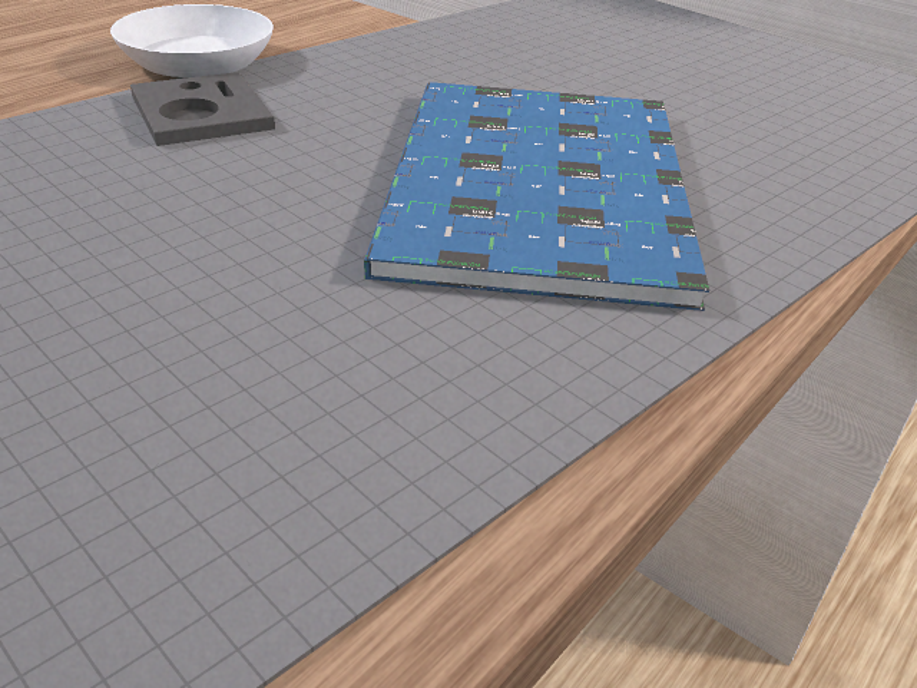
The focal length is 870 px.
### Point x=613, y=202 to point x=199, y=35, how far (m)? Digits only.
0.359

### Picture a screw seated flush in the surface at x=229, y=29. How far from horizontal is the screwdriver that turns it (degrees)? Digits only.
41

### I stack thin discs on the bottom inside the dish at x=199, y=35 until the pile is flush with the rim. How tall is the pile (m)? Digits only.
0.018

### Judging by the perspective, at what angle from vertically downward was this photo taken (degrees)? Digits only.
53

